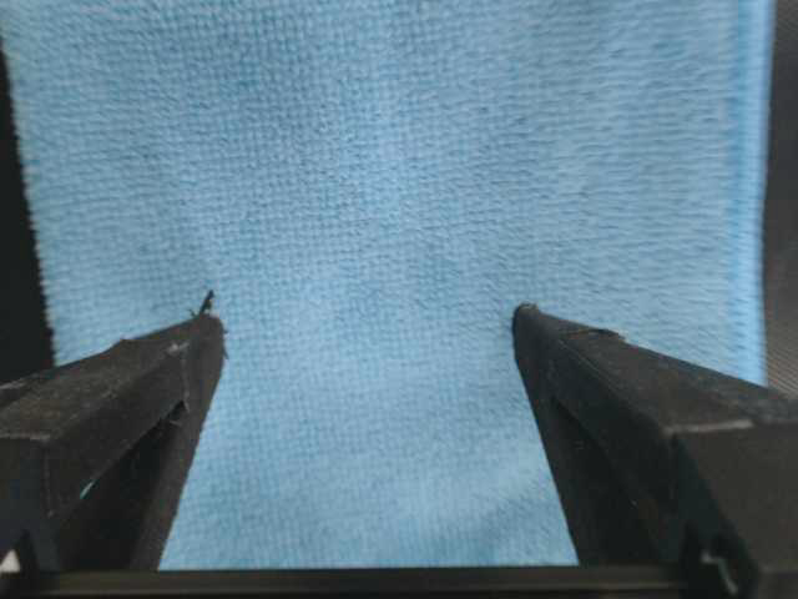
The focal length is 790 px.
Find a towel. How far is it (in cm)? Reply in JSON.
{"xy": [374, 164], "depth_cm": 16.9}
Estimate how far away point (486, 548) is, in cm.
19.0
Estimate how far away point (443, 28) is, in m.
0.163
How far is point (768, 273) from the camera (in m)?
0.176
